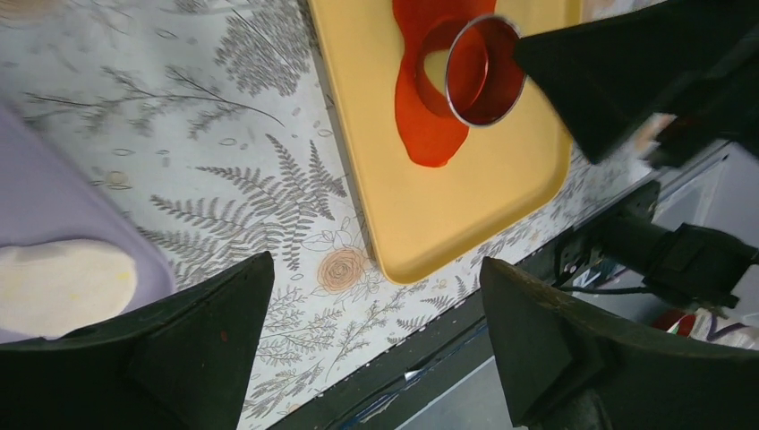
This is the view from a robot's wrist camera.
1. Viewed in portrait after an anticlockwise quarter-turn, does the dough at pixel [67, 279] lie toward the bottom or top? Format: JSON
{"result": "bottom"}
2. If the gripper pushed the dough at pixel [67, 279] sideways away from itself, which way would the dough at pixel [67, 279] slide, right or left, from the camera's view? Format: JSON
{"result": "left"}
